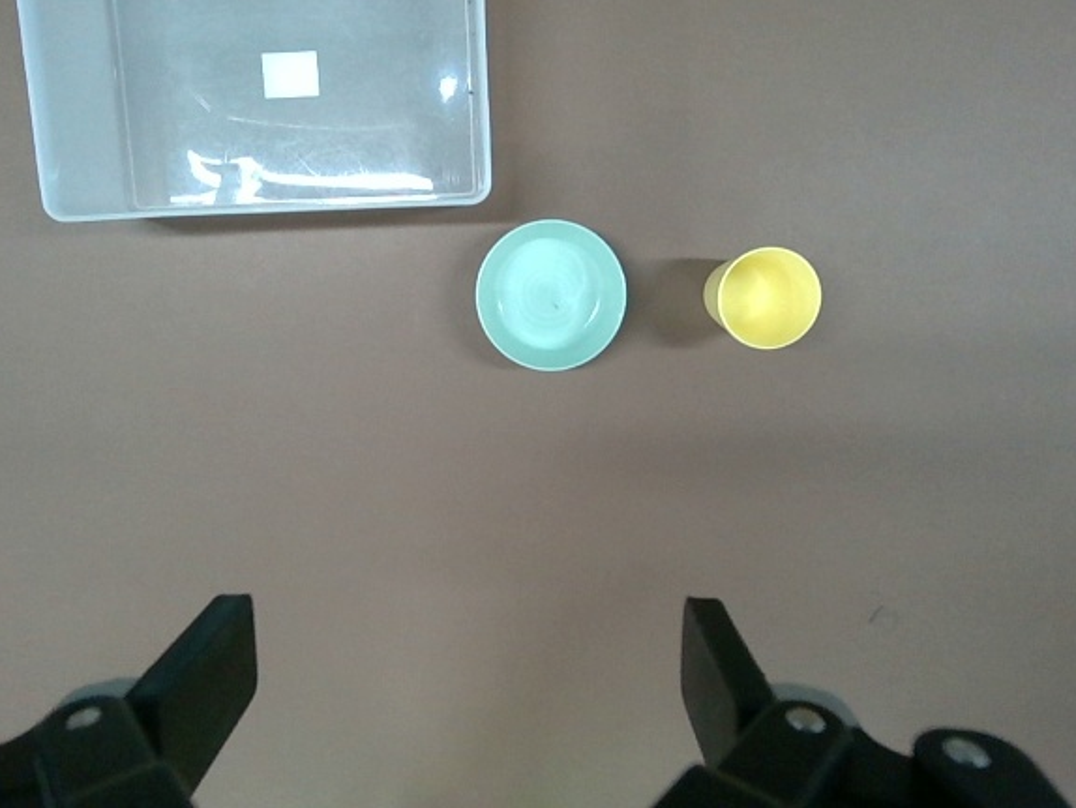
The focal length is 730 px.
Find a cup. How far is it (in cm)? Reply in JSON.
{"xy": [763, 293], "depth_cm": 60.7}
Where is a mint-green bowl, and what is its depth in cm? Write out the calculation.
Location: (552, 287)
Opposite edges: (551, 220), (551, 370)
Size in the image = 370 − 220 = 150 px
True size ≈ 12.2 cm
Distance = focal length × true size / size in the image = 730 × 12.2 / 150 = 59.4 cm
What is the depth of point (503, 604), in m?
0.66
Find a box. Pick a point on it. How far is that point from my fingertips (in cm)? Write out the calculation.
Where the fingertips would meet: at (468, 640), depth ≈ 16.4 cm
Box: at (231, 59), depth ≈ 59.1 cm
Ahead = object depth − fingertip depth = 59.1 − 16.4 = 42.7 cm
Right of the fingertips ≈ -22.1 cm
Down from the fingertips ≈ -31.4 cm
Straight-line distance = √(ahead² + right² + down²) = √(42.7² + (-22.1)² + (-31.4)²) = 57.4 cm
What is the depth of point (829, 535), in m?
0.65
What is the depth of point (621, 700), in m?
0.67
